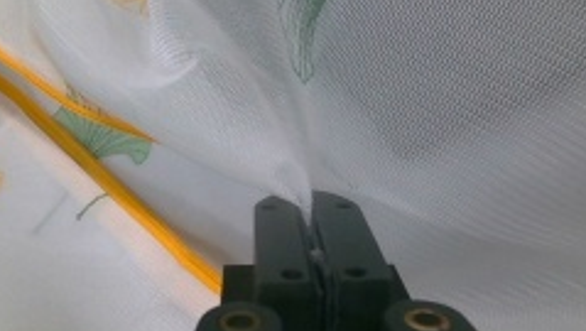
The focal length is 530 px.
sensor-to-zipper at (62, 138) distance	20.1 centimeters
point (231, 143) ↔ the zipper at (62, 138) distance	8.2 centimeters
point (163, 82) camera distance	16.9 centimeters
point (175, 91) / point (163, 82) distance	0.6 centimeters
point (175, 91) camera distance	16.6 centimeters
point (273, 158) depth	15.4 centimeters
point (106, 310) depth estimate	16.4 centimeters
